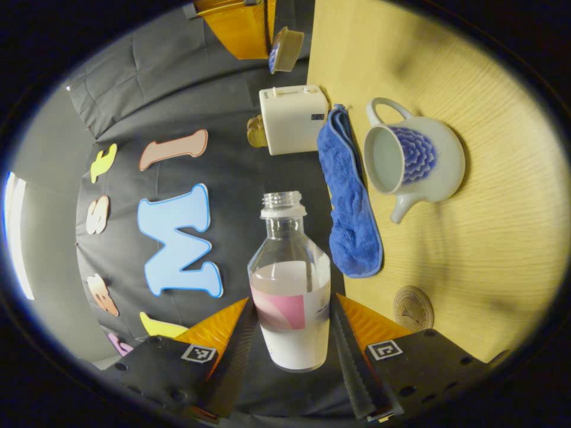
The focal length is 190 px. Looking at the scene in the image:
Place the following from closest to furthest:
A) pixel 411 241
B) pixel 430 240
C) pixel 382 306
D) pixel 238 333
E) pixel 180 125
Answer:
pixel 238 333
pixel 430 240
pixel 411 241
pixel 382 306
pixel 180 125

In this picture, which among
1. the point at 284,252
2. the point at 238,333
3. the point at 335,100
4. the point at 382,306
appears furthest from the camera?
the point at 335,100

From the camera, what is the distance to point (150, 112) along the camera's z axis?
656 millimetres

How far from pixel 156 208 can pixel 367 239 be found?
2.075 ft

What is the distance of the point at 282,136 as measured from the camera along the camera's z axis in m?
0.442

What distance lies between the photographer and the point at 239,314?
111 millimetres

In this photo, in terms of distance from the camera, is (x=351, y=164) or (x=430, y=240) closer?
(x=430, y=240)

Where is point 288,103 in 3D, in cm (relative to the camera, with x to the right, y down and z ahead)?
(0.7, -27.9, 35.8)

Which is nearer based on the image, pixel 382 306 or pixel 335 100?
pixel 382 306

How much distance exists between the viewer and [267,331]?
0.122 m

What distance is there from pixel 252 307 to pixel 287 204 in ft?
0.293

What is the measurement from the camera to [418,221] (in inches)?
7.62

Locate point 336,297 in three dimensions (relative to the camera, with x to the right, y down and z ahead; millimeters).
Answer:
(40, 74, 132)

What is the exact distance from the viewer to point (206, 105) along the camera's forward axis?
2.034 feet

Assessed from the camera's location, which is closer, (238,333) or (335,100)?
(238,333)

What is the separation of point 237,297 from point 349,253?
34.9 centimetres

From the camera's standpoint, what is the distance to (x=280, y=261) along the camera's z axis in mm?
117

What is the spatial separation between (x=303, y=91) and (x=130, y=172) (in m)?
0.744

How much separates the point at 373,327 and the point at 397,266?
0.201 meters

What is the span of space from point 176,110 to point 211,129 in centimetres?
28.9

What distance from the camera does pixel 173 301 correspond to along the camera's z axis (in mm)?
483

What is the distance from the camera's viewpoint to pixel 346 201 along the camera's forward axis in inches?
14.13

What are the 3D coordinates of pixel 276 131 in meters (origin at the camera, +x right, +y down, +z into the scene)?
(-0.021, -0.225, 0.420)
